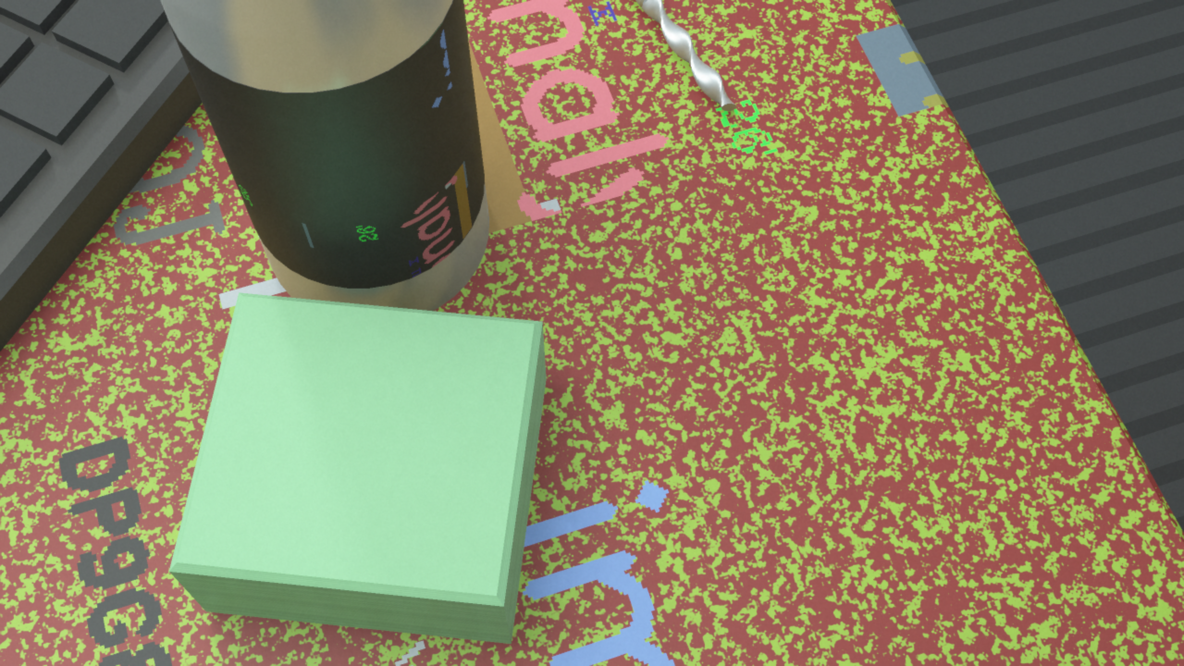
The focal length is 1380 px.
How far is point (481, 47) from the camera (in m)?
0.28
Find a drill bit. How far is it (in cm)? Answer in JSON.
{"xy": [688, 54], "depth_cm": 27.9}
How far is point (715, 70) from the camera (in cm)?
27.8
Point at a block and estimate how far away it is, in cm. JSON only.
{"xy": [366, 468], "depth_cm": 21.6}
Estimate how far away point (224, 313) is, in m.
0.26
